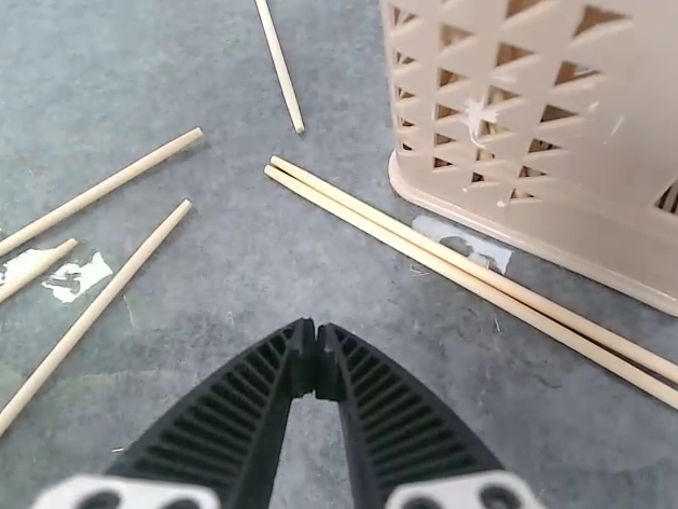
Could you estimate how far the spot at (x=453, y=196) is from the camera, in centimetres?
Close to 20.2 centimetres.
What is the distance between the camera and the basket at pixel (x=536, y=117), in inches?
Roughly 5.4 inches from the viewpoint.
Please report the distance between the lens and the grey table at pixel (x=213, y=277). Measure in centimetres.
22.0 centimetres.
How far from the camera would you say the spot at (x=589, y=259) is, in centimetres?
That's 19.0 centimetres.
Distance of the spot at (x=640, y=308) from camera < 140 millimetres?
No.
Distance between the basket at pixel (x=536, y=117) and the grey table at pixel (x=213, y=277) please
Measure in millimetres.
Close to 147 millimetres.
